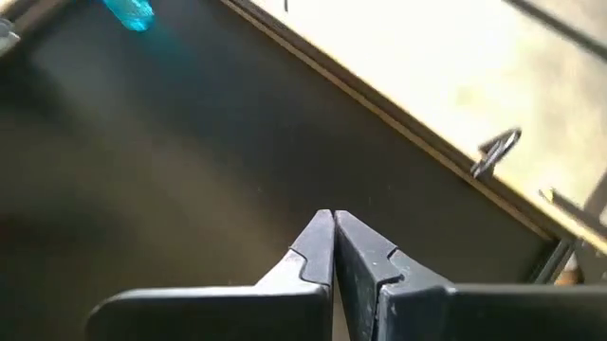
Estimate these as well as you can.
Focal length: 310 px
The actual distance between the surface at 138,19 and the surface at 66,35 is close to 14.0 cm.
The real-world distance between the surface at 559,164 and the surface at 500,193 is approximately 122.6 cm.
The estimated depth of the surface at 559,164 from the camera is 135.3 cm.
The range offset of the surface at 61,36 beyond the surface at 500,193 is 8.8 cm.
